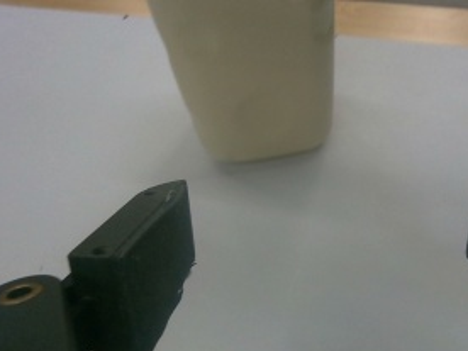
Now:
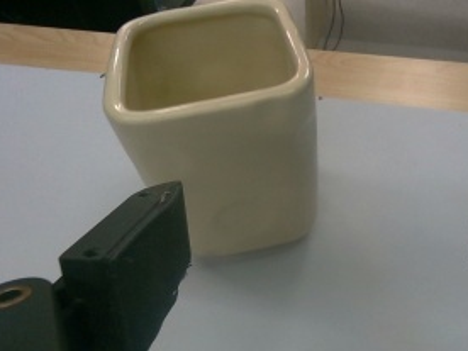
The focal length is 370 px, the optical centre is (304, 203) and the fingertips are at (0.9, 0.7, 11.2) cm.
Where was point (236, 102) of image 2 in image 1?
out of view
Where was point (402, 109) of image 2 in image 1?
[415, 45]
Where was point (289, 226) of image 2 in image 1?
[305, 133]
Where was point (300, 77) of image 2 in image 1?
out of view
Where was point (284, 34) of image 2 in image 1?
out of view
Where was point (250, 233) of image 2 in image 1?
[267, 133]
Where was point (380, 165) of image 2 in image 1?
[393, 92]
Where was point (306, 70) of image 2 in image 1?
out of view
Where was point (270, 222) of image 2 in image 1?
[288, 123]
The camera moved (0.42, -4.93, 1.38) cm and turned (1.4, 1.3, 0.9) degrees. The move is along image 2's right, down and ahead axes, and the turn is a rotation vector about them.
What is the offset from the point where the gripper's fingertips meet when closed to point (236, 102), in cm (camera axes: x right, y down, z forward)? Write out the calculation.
Same point in image 1: out of view, so can't triangulate
Depth by eye ≈ 13.4 cm
Right of the camera = (x - centre x) · depth / focal length = (236 - 304) · 13.4 / 370 = -2.5 cm
Down from the camera = (y - centre y) · depth / focal length = (102 - 203) · 13.4 / 370 = -3.7 cm
Offset = (right, down, depth) - fingertips = (-2.5, -3.7, 13.4) - (0.9, 0.7, 11.2) = (-3.4, -4.4, 2.2) cm
Between the fingers? no
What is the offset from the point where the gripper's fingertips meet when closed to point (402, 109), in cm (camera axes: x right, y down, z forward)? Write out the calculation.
Same point in image 1: (415, 45)
Lens distortion: small
Corrected for the turn = (415, 45) rotated by (-1.4, -1.3, -0.9) degrees = (402, 55)
Parallax in y = 55 - 109 = -54 px
Pixels from centre = 55 - 203 = -148 px
Depth = (focal length · move down - pixels from centre · move ahead) / parallax = (370 · (-4.93) - (-148) · 1.38) / (-54) = (-1824.1 - (-204.24)) / (-54) = -1619.86 / (-54) = 30.0 cm
Right of the camera = (x - centre x) · depth / focal length = (402 - 304) · 30.0 / 370 = 7.9 cm
Down from the camera = (y - centre y) · depth / focal length = (109 - 203) · 30.0 / 370 = -7.6 cm
Offset = (right, down, depth) - fingertips = (7.9, -7.6, 30.0) - (0.9, 0.7, 11.2) = (7.0, -8.3, 18.8) cm
Between the fingers? no
